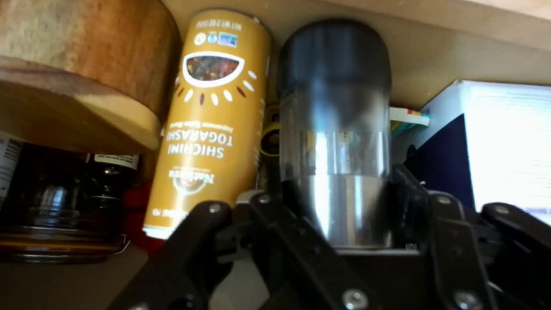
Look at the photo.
**Question:** From this vantage point, how far off is pixel 448,46? Give it in centimetres. Number only.
**Answer:** 17.2

**Question:** Find the depth of pixel 191,16. Give it in centimetres. Number only.
**Answer:** 15.8

**Question:** How far is pixel 166,39 from where the picture was taken? Give it in centimetres. Number only.
**Answer:** 15.3

**Question:** If you measured straight from pixel 383,260 to pixel 54,20 with a ruler, what would you get? Give it in centimetres. Number only.
**Answer:** 14.1

**Question:** Could you estimate how far pixel 383,260 is from the camera? Give it in centimetres. Number only.
**Answer:** 9.3

**Question:** Could you check which is nearer to the camera, pixel 139,188 or pixel 54,20?
**Answer:** pixel 54,20

